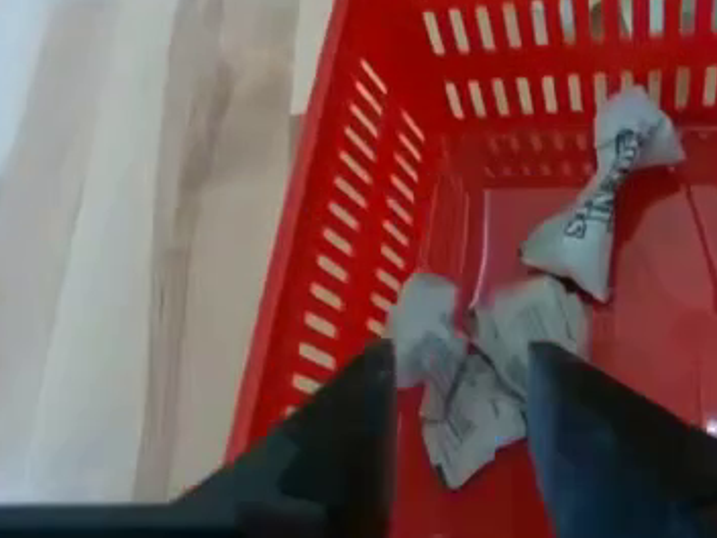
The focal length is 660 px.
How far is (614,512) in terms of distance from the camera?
7.1 cm

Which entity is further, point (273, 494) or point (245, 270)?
point (245, 270)

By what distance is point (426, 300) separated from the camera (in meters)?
0.166

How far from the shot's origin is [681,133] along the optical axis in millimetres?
174

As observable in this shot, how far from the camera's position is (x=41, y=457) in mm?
218

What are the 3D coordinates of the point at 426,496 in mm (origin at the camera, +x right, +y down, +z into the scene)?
(17, 56, 164)

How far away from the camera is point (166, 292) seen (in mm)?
225

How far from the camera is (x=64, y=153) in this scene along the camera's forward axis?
0.271 m

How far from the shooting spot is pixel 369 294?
16.8 centimetres

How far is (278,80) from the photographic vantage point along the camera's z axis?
0.798 ft

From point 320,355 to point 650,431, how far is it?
94 millimetres

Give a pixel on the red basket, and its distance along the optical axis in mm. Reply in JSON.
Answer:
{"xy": [355, 168], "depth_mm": 167}

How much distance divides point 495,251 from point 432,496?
0.220 ft

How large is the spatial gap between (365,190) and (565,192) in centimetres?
5.7

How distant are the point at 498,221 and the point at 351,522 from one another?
0.133 metres

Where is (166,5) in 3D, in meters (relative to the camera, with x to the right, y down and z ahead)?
(-0.082, -0.113, 0.284)

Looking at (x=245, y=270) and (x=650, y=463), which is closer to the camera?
(x=650, y=463)

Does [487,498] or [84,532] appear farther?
[487,498]
